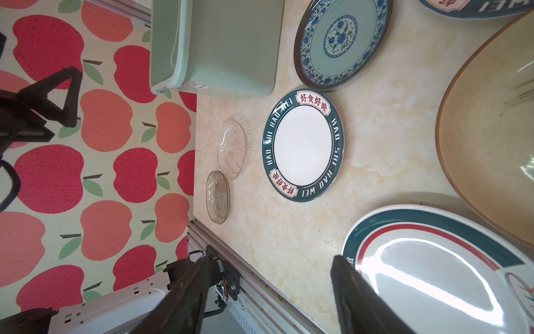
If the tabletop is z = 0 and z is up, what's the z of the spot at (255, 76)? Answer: 5.2 centimeters
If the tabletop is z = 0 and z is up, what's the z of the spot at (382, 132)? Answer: 0.0 centimeters
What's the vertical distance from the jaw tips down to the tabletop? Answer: 20.3 centimeters
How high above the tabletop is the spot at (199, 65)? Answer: 16.3 centimeters
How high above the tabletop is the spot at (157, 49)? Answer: 18.0 centimeters
